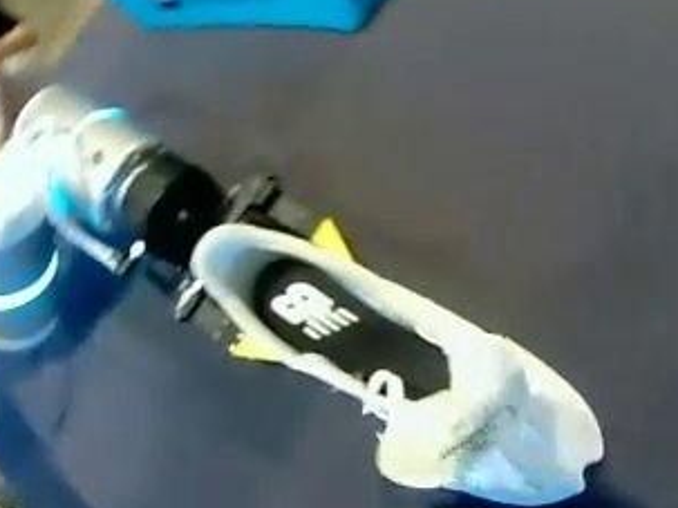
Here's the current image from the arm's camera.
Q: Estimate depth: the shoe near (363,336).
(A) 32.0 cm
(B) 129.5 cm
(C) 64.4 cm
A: A
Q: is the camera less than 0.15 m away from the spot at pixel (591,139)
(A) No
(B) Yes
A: A
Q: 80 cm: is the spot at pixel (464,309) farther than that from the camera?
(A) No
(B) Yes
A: A
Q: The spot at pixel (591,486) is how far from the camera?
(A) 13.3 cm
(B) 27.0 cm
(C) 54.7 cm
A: B
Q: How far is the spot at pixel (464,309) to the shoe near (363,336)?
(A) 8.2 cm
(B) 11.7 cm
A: A
